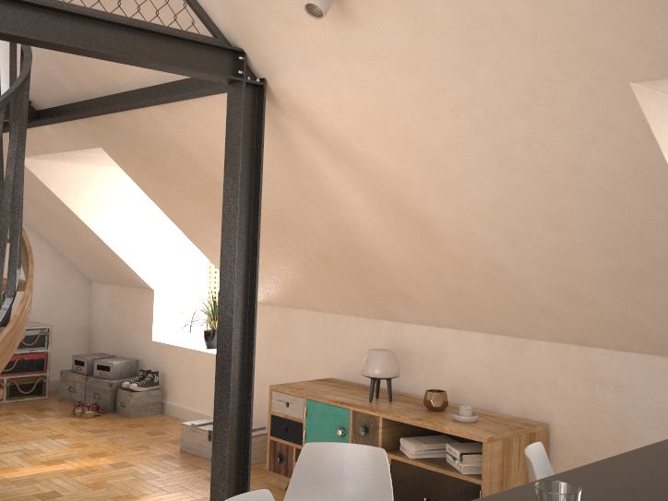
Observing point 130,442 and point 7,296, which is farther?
point 130,442

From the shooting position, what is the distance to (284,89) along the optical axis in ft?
13.0

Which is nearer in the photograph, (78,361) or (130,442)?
(130,442)

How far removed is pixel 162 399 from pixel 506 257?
4361 mm

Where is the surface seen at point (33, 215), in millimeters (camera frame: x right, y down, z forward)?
(-2841, -335, 7771)

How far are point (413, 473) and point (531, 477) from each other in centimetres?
172

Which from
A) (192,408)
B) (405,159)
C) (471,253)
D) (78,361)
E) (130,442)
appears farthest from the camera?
(78,361)

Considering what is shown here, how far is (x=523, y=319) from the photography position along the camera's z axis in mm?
4552

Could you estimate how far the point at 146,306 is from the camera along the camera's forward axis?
7776 millimetres

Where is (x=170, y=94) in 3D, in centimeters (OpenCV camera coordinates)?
(-88, -84, 437)

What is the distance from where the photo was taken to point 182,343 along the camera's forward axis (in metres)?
7.52

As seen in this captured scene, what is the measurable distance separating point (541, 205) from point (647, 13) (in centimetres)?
122

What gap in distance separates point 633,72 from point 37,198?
584cm

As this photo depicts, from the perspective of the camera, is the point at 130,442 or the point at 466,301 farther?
the point at 130,442

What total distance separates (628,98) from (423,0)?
831 mm

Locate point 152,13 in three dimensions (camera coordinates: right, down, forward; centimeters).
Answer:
(-90, -118, 403)

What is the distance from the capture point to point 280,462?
537 centimetres

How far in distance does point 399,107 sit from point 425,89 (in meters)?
0.22

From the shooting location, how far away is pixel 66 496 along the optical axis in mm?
5054

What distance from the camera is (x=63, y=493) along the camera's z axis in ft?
16.8

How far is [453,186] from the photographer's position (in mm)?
3885

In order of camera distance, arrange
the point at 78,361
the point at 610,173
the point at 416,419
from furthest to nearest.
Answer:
the point at 78,361 → the point at 416,419 → the point at 610,173

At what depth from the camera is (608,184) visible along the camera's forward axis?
3311 millimetres
